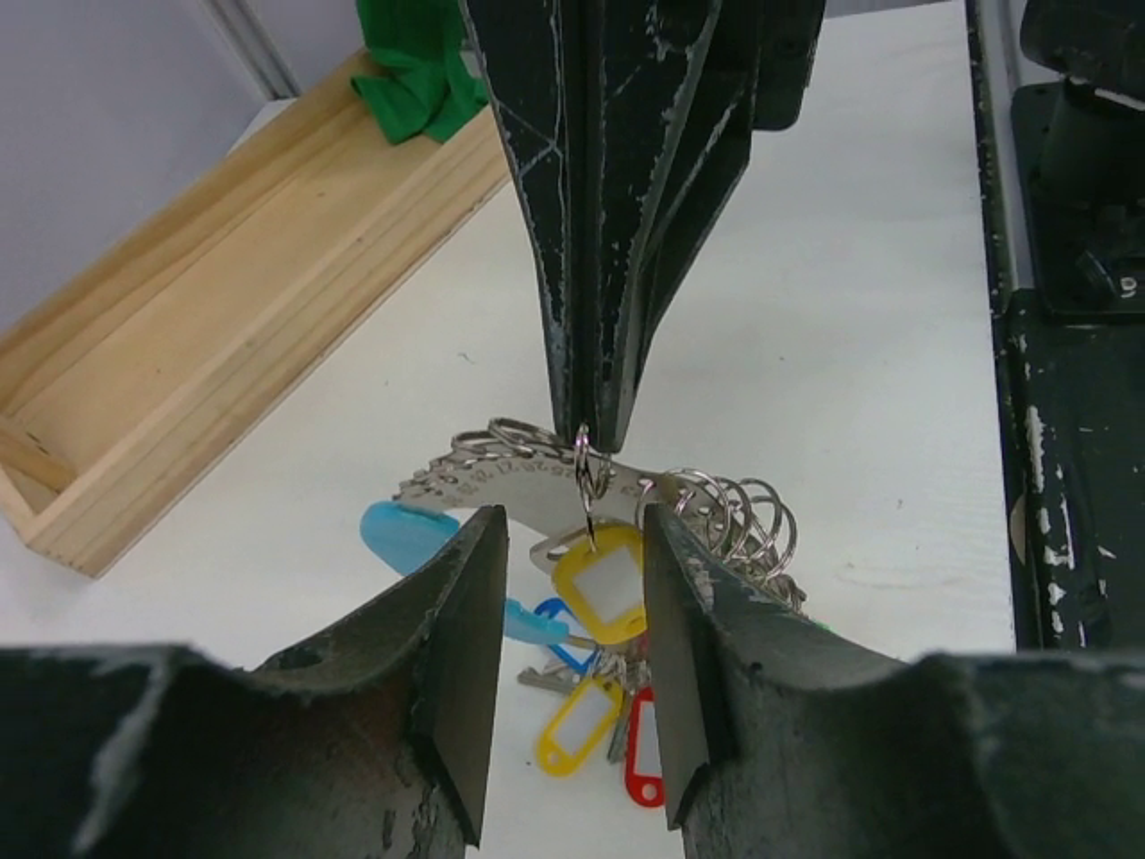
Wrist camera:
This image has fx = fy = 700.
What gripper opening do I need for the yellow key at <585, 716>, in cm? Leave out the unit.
2.2
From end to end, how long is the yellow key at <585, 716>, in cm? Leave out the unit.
4.8
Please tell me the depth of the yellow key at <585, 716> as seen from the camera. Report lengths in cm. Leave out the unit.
30.9
